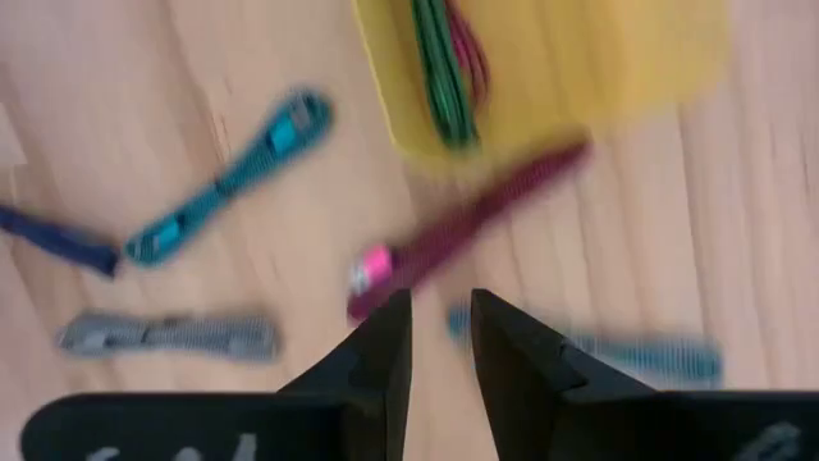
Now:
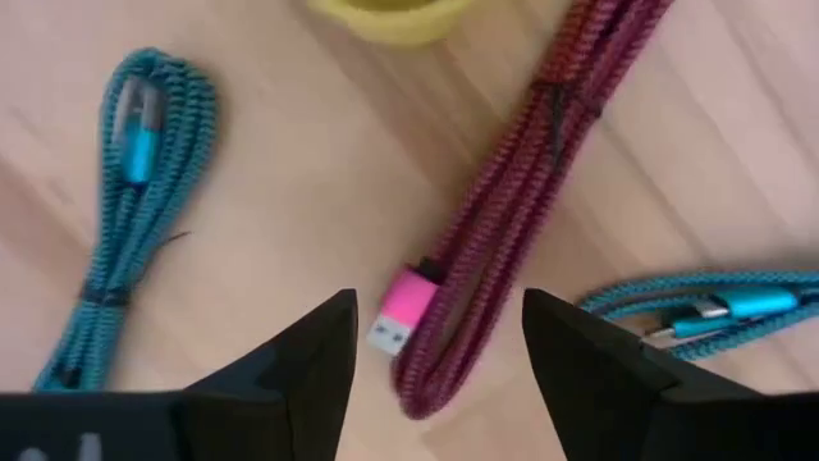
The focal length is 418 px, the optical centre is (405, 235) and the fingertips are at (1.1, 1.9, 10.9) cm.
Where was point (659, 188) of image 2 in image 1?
[520, 262]
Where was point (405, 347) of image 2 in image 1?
[367, 285]
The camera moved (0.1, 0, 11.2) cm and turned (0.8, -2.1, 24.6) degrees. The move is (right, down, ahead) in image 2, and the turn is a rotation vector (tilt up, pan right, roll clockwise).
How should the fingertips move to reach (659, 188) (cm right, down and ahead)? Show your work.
Match in image 1: (520, 262)
Lens distortion: small
With the camera's turn undone = (520, 262) rotated by (-0.8, 2.1, -24.6) degrees = (538, 214)
Parallax in x = 538 - 659 = -121 px
Pixels from centre = 538 - 405 = 133 px
Depth = (focal length × move right - pixels from centre × move ahead) / parallax = (418 × 0.1 - 133 × 11.2) / (-121) = (41.8 - 1489.6) / (-121) = -1447.8 / (-121) = 12.0 cm
Right of the camera = (x - centre x) × depth / focal length = (659 - 405) × 12.0 / 418 = 7.3 cm
Down from the camera = (y - centre y) × depth / focal length = (188 - 235) × 12.0 / 418 = -1.3 cm
From the fingertips = (right, down, depth) - fingertips = (7.3, -1.3, 12.0) - (1.1, 1.9, 10.9) = (6.2, -3.2, 1.1) cm
Between the fingers? no
